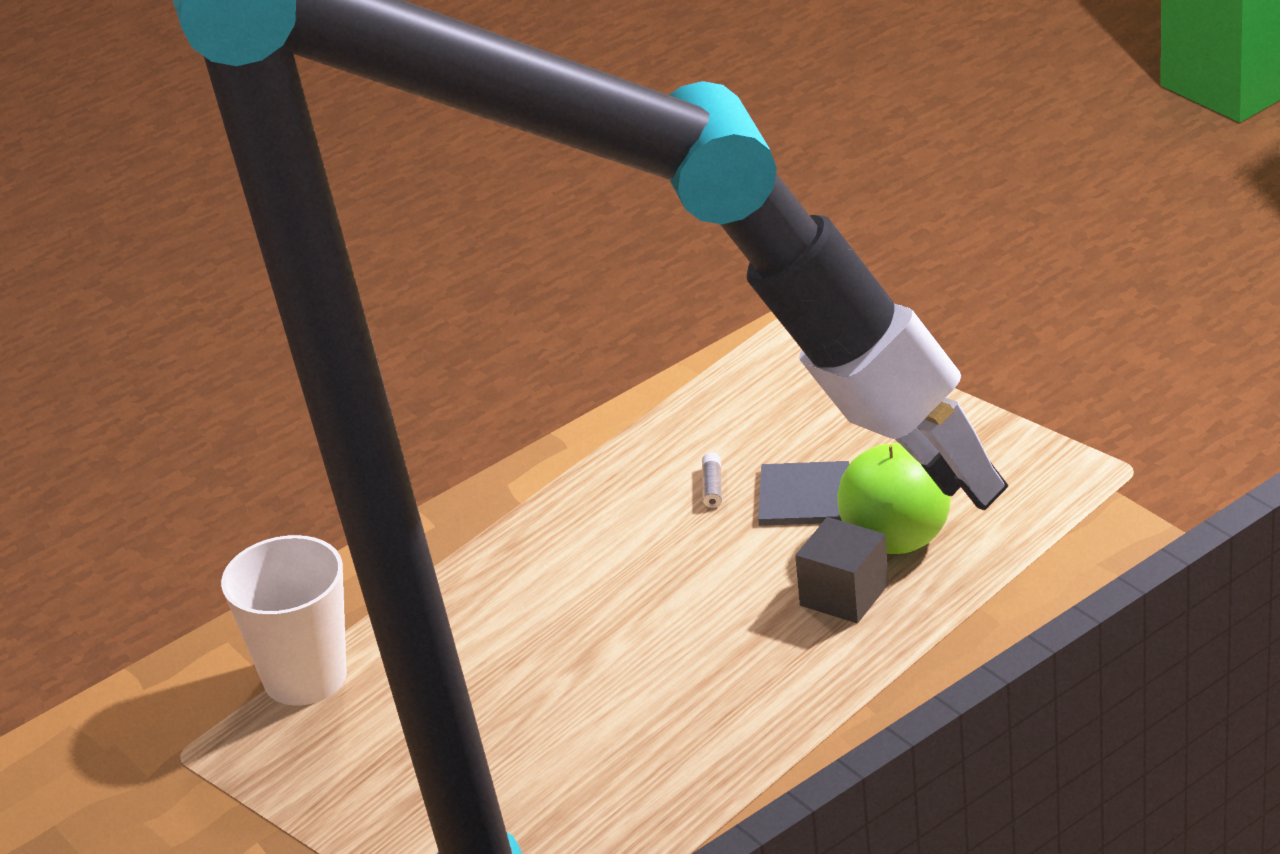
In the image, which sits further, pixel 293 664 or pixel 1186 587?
pixel 293 664

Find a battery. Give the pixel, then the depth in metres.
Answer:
(711, 480), 2.230 metres

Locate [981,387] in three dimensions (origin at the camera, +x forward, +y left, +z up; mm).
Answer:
(3490, -397, 46)

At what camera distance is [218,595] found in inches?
130.92

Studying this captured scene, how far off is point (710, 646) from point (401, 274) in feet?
5.814

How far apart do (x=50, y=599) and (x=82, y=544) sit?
9.7 centimetres

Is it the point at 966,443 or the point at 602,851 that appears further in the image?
the point at 602,851

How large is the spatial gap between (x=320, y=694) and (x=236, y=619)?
8.4cm

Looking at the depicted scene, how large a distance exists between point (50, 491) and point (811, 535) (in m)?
1.615

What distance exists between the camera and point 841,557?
6.865 ft

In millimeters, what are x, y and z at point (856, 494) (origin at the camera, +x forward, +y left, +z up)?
(2126, -153, -48)

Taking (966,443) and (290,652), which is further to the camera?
(290,652)

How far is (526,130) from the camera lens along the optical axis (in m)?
1.528

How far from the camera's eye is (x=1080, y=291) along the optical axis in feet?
11.888

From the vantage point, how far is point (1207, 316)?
11.668 ft

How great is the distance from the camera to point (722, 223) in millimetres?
1596

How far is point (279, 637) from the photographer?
2.046m

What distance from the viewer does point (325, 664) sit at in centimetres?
207.9

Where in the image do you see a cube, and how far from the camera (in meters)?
(842, 569), 2.082 meters
